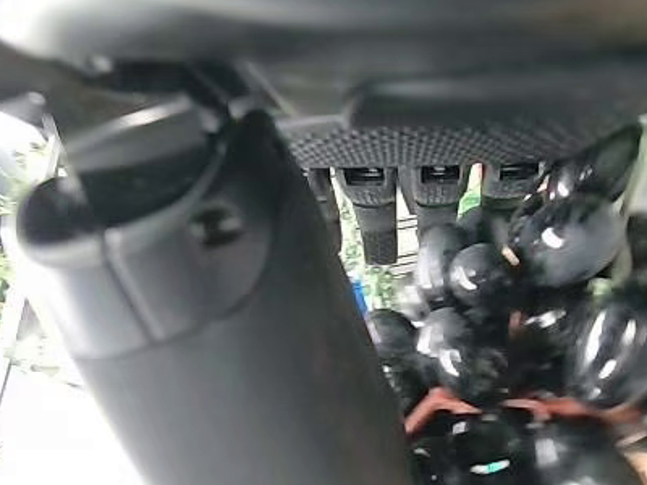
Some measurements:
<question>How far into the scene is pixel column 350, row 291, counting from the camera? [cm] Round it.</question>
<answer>It's roughly 7 centimetres from the lens.</answer>
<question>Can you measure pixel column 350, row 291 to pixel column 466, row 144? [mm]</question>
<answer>That's roughly 28 millimetres.</answer>
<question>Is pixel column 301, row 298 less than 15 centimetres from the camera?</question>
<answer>yes</answer>
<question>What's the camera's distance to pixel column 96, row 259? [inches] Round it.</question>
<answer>Estimated at 2 inches.</answer>
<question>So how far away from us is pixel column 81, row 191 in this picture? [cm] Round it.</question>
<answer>Roughly 6 centimetres from the viewpoint.</answer>
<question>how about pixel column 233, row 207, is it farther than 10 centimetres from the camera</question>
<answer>no</answer>
